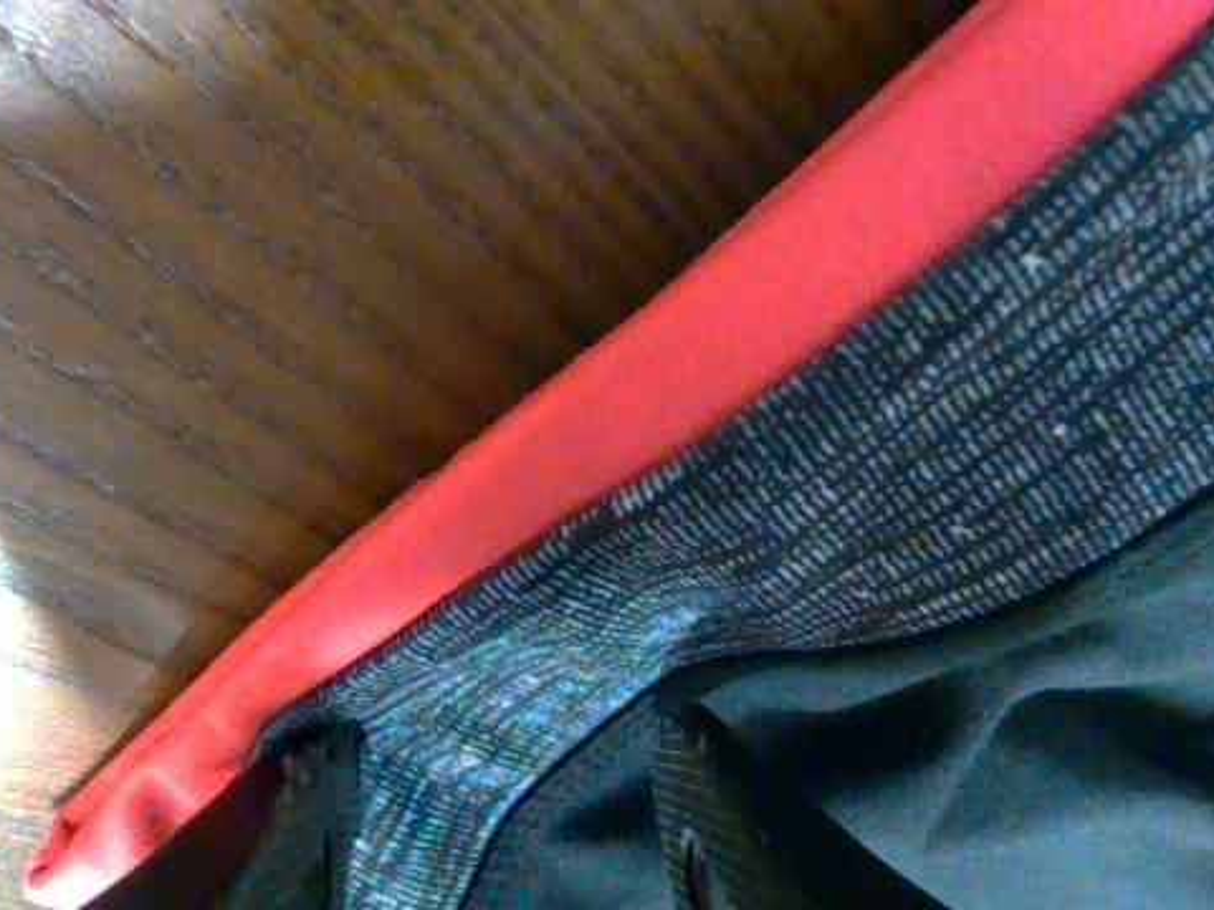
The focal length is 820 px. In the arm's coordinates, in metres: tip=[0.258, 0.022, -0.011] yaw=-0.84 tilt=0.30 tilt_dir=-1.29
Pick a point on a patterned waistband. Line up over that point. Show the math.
Patterned waistband: at (904, 433)
Spot straight below the gripper: (491, 731)
Error right in the image ≈ 0.039 m
Error up in the image ≈ 0.040 m
Image right, in the arm's axes = (cos(yaw), sin(yaw)) = (cos(-0.84), sin(-0.84)) = (0.667, -0.745)
Image up, in the arm's axes = (-sin(yaw), cos(yaw)) = (0.745, 0.667)
Move = error right × image right + error up × image up = 0.039 × (0.667, -0.745) + 0.040 × (0.745, 0.667) = (0.056, -0.002) m
New position = tip + move = (0.258, 0.022) + (0.056, -0.002) = (0.314, 0.020) m
Length of the move = √(0.056² + (-0.002)²) = 0.056 m
Already lined up (within 0.02 m)? 0.056 ≥ 0.02, so no
